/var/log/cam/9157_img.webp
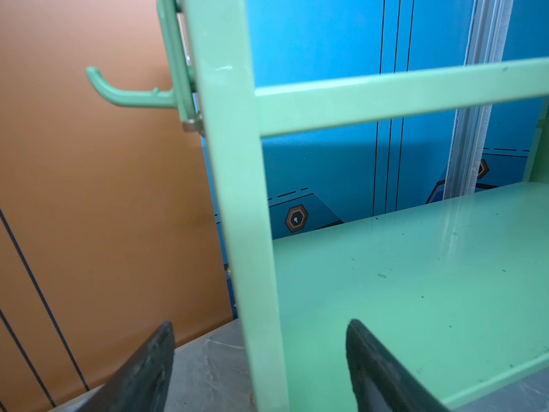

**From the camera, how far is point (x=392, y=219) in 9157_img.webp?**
31.7 cm.

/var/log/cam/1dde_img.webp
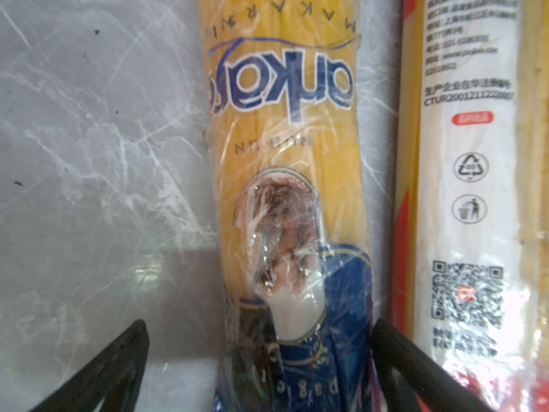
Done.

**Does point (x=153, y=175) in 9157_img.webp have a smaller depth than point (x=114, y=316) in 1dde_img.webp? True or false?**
False.

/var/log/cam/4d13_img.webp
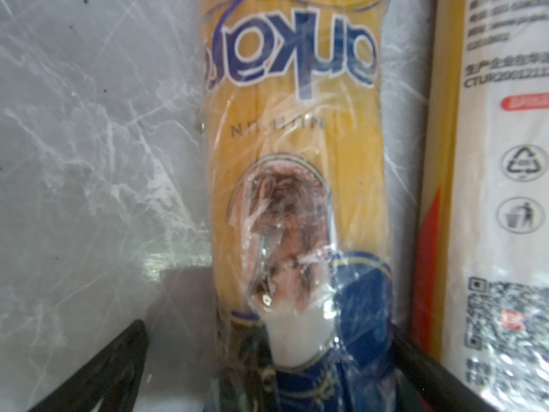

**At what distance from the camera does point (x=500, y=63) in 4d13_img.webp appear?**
7.9 cm.

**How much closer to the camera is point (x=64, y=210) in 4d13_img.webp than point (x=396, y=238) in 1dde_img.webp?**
2.5 cm.

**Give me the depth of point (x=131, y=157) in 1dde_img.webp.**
10.4 cm.

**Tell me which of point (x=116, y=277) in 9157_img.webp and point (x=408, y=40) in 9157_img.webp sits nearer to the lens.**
Point (x=116, y=277) in 9157_img.webp.

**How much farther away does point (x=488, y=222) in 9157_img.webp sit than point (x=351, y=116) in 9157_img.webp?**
22.7 cm.

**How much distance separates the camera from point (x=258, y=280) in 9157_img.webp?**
6.8 cm.

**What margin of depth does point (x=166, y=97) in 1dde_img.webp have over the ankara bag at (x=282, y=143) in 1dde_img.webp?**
2.5 cm.

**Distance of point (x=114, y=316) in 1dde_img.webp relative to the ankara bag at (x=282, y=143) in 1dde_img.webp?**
10.7 cm.

